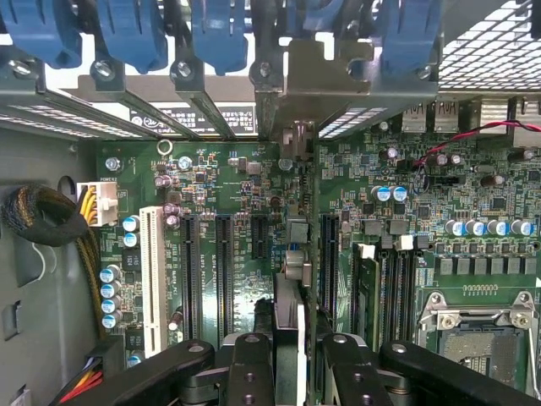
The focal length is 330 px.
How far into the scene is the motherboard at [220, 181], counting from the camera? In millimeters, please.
The depth is 194 millimeters.
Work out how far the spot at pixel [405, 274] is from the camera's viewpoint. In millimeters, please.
Roughly 198 millimeters from the viewpoint.
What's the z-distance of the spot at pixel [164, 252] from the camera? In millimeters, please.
It's roughly 194 millimeters from the lens.
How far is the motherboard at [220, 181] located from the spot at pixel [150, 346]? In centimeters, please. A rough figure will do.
Roughly 10 centimeters.
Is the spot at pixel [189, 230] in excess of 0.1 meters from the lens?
yes
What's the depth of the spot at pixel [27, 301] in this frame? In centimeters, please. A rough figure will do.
Its depth is about 15 centimeters.
